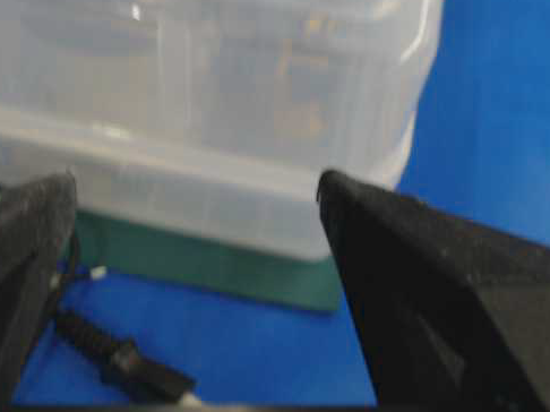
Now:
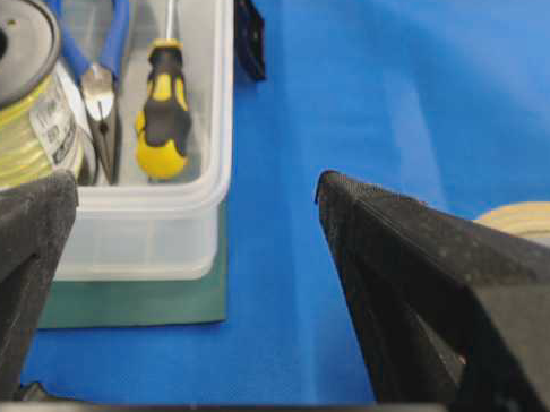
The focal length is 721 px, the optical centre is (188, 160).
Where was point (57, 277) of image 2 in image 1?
[161, 227]
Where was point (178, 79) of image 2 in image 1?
hidden
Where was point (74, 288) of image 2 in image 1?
[177, 242]
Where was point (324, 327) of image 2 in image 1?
hidden
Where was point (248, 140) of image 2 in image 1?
hidden
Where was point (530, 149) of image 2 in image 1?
out of view
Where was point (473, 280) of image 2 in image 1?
on the gripper
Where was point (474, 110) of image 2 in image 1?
out of view
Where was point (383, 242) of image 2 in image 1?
on the gripper
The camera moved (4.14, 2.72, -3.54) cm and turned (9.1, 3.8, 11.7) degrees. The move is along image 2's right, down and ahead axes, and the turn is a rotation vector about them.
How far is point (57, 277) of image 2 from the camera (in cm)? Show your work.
Match in image 1: (161, 227)
Lens distortion: small
Without the rotation = (161, 227) rotated by (-9.1, -3.8, -11.7) degrees = (138, 354)
Shift in x = 138 - 57 = 81 px
Pixels from centre = 138 - 188 = -50 px
Depth = (focal length * move right - pixels from centre * move ahead) / shift = (721 * 4.14 - (-50) * (-3.54)) / 81 = (2984.94 - 177) / 81 = 2807.94 / 81 = 34.7 cm
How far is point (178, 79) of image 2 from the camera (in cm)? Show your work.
Match in image 1: hidden, so can't triangulate
Depth by eye ~ 39.2 cm
